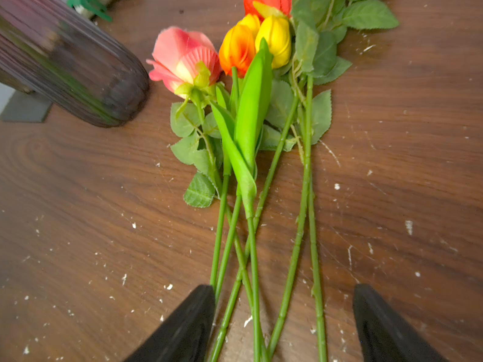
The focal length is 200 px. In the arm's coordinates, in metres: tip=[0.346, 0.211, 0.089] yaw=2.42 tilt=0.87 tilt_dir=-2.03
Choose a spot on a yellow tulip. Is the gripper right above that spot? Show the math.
Yellow tulip: pixel (275, 36)
Spot straight below the gripper: (300, 283)
Error right in the picture ≈ -0.005 m
Error up in the picture ≈ 0.197 m
Picture right, in the arm's axes = (cos(yaw), sin(yaw)) = (cos(2.42), sin(2.42)) = (-0.751, 0.661)
Picture up, in the arm's axes = (-sin(yaw), cos(yaw)) = (-0.661, -0.751)
Move = error right · picture right + error up · picture up = -0.005 · (-0.751, 0.661) + 0.197 · (-0.661, -0.751) = (-0.126, -0.151) m
Target = tip + move = (0.346, 0.211) + (-0.126, -0.151) = (0.220, 0.060) m
Distance to move = √((-0.126)² + (-0.151)²) = 0.197 m
Lined up (within 0.02 m)? 0.197 ≥ 0.02, so no
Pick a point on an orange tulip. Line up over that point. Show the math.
Orange tulip: pixel (237, 47)
Spot straight below the gripper: (300, 283)
Error right in the picture ≈ -0.039 m
Error up in the picture ≈ 0.185 m
Picture right, in the arm's axes = (cos(yaw), sin(yaw)) = (cos(2.42), sin(2.42)) = (-0.751, 0.661)
Picture up, in the arm's axes = (-sin(yaw), cos(yaw)) = (-0.661, -0.751)
Move = error right · picture right + error up · picture up = -0.039 · (-0.751, 0.661) + 0.185 · (-0.661, -0.751) = (-0.093, -0.165) m
Target = tip + move = (0.346, 0.211) + (-0.093, -0.165) = (0.253, 0.046) m
Distance to move = √((-0.093)² + (-0.165)²) = 0.189 m
Lined up before moving (within 0.02 m)? 0.189 ≥ 0.02, so no
